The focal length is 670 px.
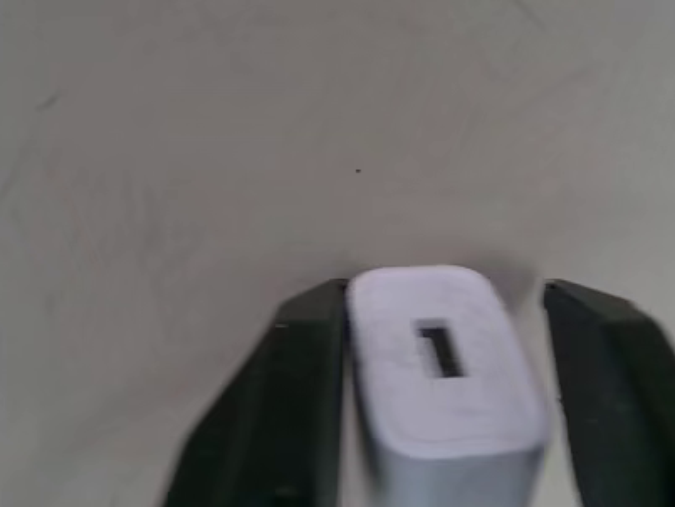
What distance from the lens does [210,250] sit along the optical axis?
96 mm

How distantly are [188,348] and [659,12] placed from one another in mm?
84

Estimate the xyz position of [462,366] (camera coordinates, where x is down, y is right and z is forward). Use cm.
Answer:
(1.6, 1.7, 9.1)

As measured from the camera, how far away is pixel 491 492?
8.6 cm

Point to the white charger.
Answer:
(445,435)

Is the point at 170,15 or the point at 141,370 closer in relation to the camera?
the point at 170,15

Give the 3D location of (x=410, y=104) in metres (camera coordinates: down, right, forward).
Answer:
(-0.020, 0.010, 0.088)

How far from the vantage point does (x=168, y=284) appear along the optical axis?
9.9 cm

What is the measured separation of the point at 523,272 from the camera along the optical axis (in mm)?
103

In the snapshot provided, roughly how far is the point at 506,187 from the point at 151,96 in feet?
0.16

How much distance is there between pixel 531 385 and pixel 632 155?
3.7 cm

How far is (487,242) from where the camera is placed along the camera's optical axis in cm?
10.0

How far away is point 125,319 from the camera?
0.10m

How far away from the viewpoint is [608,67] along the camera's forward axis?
0.09 metres

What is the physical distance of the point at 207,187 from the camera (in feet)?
0.30

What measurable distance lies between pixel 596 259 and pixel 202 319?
0.206ft
